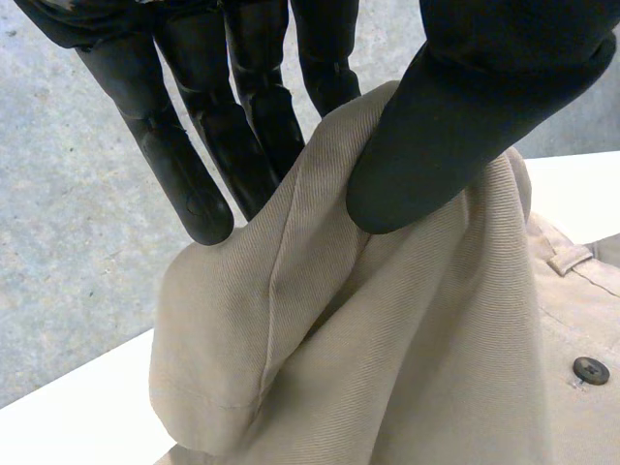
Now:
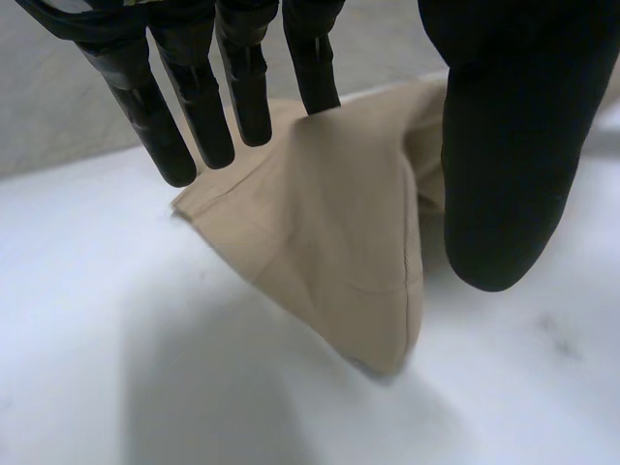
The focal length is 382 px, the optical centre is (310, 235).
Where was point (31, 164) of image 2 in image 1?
[44, 375]
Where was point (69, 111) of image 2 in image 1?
[79, 313]
